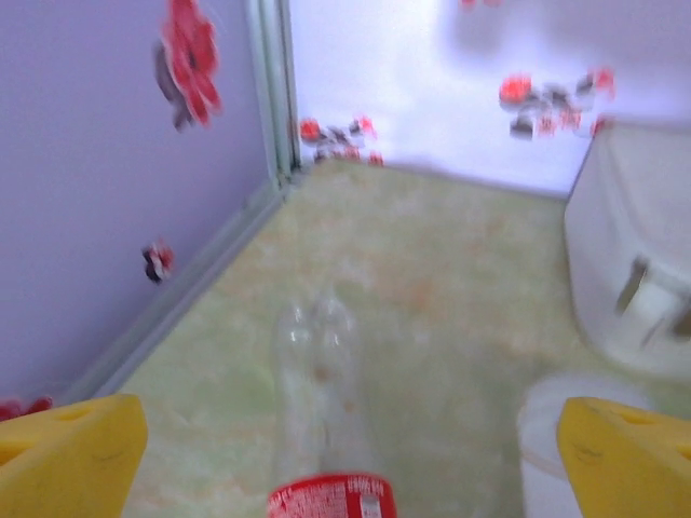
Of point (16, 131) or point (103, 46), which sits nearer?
point (16, 131)

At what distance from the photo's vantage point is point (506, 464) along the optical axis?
9.86 inches

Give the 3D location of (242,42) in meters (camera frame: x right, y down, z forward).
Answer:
(-0.110, -0.230, 0.448)

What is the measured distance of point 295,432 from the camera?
0.267m

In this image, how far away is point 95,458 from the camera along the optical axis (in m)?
0.080

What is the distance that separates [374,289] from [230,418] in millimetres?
152

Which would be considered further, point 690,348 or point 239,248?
point 239,248

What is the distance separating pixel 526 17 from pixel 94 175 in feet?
1.298

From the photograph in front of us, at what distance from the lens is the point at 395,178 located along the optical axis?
1.630 ft

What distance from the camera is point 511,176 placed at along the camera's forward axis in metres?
0.477

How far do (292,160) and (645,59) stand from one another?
0.387 metres

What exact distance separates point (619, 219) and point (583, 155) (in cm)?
18.0

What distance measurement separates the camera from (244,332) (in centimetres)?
32.6

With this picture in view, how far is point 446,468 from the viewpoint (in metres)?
0.249

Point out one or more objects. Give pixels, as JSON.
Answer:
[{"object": "clear bottle", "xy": [324, 399]}]

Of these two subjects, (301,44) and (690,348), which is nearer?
(690,348)

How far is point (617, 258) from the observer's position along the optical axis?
27.8 cm

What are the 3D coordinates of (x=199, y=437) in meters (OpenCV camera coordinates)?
(-0.092, 0.112, 0.264)
